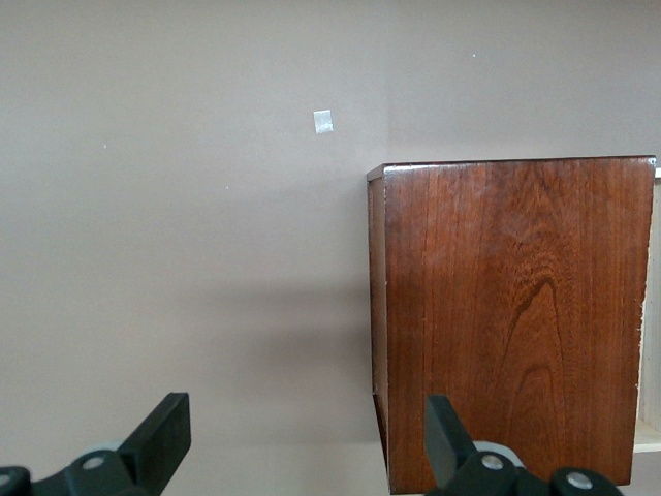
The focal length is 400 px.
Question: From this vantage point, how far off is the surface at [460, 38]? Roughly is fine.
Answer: About 55 cm.

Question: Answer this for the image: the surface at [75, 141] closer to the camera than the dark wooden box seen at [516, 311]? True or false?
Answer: False.

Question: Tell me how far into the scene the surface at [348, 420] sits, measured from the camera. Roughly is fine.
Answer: About 63 cm.

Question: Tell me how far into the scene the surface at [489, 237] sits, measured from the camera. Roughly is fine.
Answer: About 38 cm.

